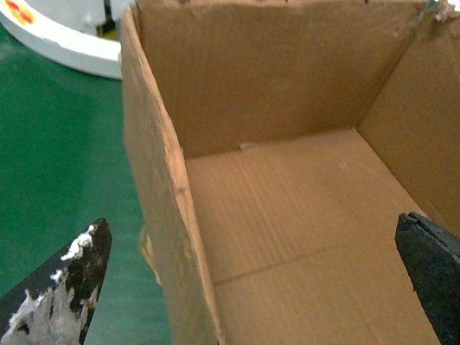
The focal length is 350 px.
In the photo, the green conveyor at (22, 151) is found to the left of the gripper.
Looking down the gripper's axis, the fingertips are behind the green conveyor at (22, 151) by 26.2 cm.
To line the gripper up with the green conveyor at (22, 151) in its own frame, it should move 23.9 cm to the left and 13.0 cm down.
